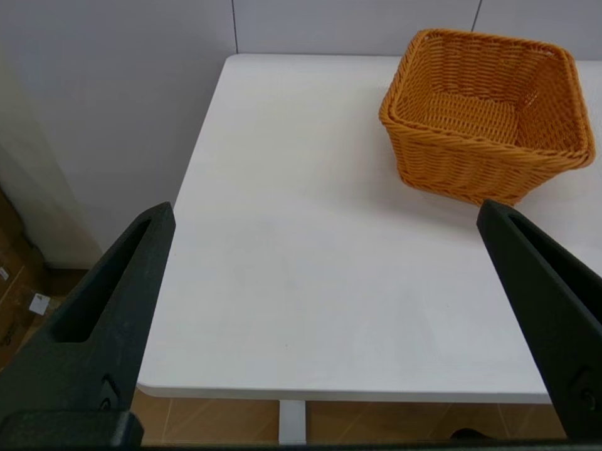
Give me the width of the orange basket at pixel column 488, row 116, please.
Looks like 19.6 centimeters.
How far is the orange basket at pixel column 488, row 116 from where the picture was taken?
The camera is 54.4 centimeters from the orange basket at pixel column 488, row 116.
